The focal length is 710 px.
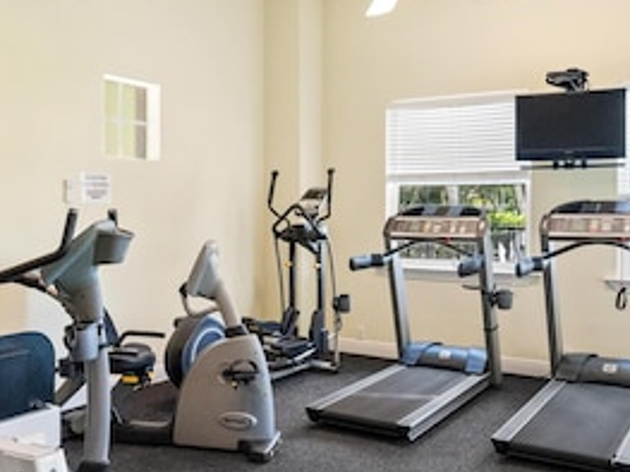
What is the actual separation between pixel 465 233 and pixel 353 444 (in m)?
1.78

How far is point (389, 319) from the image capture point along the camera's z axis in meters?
6.46

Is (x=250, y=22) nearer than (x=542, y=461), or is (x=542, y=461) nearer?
(x=542, y=461)

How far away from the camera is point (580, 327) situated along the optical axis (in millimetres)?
5756

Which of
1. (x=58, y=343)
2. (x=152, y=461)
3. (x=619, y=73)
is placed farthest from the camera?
(x=619, y=73)

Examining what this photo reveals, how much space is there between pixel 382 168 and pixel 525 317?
176cm

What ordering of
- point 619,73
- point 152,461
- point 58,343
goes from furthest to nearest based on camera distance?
point 619,73 > point 58,343 > point 152,461

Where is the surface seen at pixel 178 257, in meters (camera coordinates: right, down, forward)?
(-1.11, 0.17, 5.63)

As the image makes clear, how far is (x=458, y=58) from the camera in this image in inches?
239

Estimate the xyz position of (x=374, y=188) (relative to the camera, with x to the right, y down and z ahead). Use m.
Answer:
(0.51, -0.44, 6.54)

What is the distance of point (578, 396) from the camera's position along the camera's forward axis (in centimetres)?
479

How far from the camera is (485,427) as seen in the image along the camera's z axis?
14.9 feet

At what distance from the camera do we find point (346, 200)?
263 inches

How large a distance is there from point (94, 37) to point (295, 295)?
2698 mm

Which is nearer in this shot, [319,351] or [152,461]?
[152,461]

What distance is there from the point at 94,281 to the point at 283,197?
3.93 metres

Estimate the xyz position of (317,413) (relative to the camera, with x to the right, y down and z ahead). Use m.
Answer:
(0.00, 1.11, 4.48)

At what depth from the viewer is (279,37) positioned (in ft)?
21.5

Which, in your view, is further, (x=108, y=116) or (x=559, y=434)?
(x=108, y=116)

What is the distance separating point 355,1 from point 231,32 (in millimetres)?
1197

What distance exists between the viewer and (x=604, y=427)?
13.9 ft

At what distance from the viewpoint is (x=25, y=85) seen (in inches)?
171

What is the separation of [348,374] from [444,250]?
1.41m
